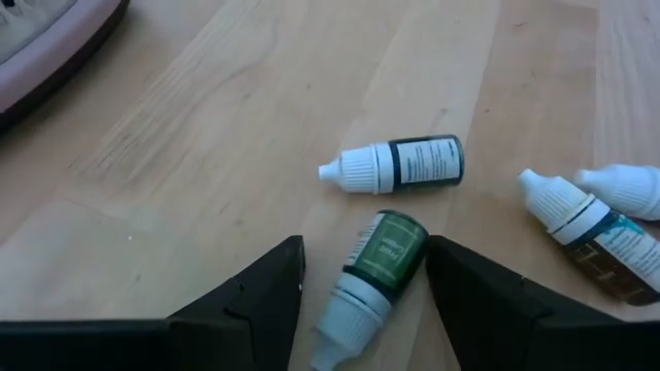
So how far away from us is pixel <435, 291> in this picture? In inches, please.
3.8
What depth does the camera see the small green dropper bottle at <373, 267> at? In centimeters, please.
9.5
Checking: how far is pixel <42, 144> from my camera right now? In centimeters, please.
13.6
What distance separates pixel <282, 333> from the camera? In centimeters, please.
7.9
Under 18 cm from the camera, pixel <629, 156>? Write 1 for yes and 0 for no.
1
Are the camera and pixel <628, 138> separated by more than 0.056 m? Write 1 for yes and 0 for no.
1
